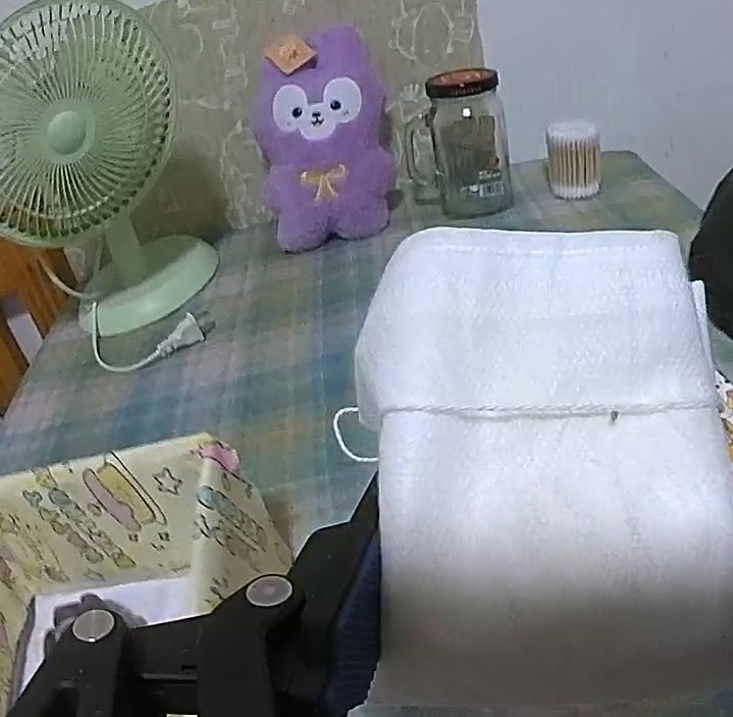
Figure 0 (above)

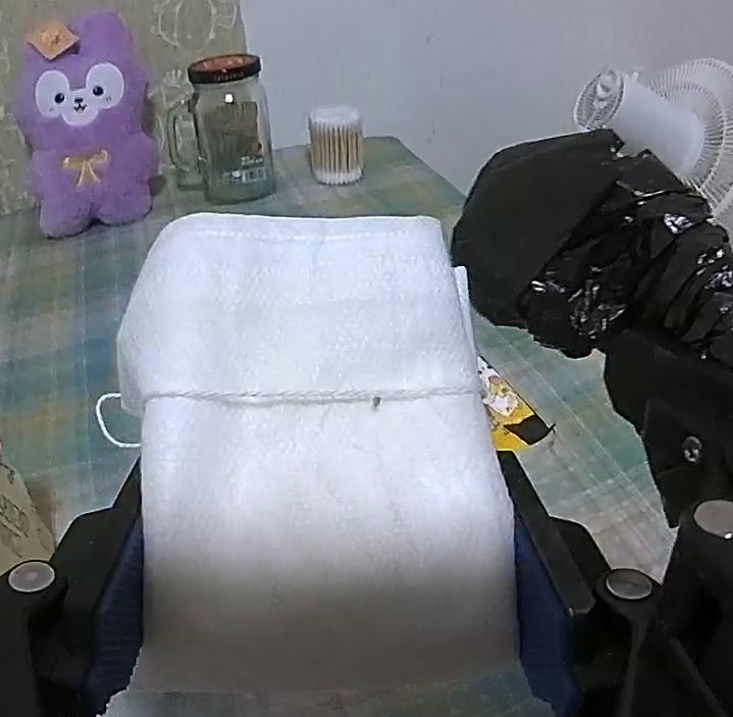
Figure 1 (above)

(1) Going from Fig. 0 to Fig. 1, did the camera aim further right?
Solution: yes
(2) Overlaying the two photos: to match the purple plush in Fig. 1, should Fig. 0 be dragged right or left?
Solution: left
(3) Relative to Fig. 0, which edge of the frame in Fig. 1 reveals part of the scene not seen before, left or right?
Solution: right
